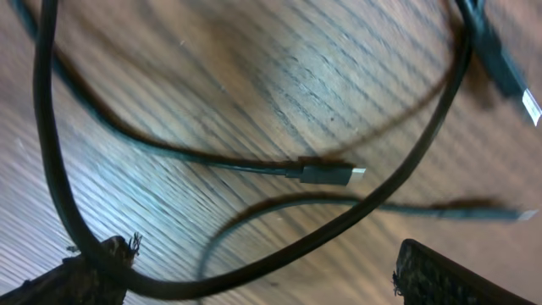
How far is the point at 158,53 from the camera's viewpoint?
0.114 metres

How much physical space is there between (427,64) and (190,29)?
0.104m

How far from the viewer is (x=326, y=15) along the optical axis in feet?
0.371

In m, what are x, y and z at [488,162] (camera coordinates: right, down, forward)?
(0.110, 0.006, 0.136)

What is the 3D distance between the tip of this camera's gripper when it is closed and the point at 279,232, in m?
0.046

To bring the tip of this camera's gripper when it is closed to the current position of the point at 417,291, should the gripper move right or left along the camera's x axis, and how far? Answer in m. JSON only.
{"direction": "right", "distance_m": 0.046}

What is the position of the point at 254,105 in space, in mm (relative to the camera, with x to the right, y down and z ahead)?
(-6, -20, 122)

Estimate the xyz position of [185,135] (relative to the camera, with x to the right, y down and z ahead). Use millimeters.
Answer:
(-38, -7, 124)

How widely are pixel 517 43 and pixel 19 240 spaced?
250mm

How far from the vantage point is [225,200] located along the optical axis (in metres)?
0.134

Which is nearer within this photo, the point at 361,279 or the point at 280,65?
the point at 280,65

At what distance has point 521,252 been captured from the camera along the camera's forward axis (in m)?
0.152

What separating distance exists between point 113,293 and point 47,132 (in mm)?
80

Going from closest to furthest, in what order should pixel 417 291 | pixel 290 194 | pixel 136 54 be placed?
pixel 417 291
pixel 136 54
pixel 290 194

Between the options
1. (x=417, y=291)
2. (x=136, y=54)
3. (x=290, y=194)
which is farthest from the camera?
(x=290, y=194)

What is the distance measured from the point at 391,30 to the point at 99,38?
122mm

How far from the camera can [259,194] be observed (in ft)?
0.439

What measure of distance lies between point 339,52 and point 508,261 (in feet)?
0.501

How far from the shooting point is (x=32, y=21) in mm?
108

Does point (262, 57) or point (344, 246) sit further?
point (344, 246)

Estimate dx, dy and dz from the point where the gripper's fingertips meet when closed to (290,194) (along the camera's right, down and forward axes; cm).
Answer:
(1.1, -1.4, 4.0)

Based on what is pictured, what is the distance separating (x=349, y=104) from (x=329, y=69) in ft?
0.061

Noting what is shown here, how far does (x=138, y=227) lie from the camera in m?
0.135

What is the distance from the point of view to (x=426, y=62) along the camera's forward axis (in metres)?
0.121

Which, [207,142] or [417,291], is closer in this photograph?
[417,291]

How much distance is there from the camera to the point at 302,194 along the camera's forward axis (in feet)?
0.443

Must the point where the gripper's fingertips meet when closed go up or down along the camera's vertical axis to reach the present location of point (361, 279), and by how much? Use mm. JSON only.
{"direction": "down", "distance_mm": 36}
